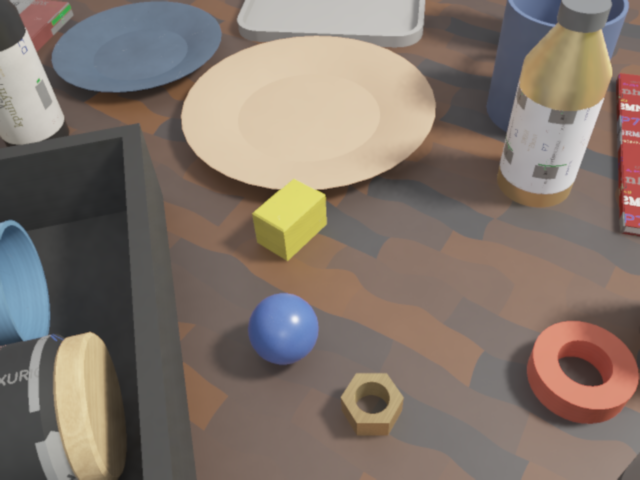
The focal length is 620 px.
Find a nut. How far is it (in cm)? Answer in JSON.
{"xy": [378, 389], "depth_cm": 37.7}
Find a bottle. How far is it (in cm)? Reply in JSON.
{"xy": [556, 106], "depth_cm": 41.7}
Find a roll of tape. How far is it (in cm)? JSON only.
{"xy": [596, 353], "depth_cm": 38.4}
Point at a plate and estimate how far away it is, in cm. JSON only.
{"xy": [136, 46], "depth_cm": 66.5}
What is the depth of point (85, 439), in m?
0.297
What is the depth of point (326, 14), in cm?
69.5
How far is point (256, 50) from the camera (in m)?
0.626
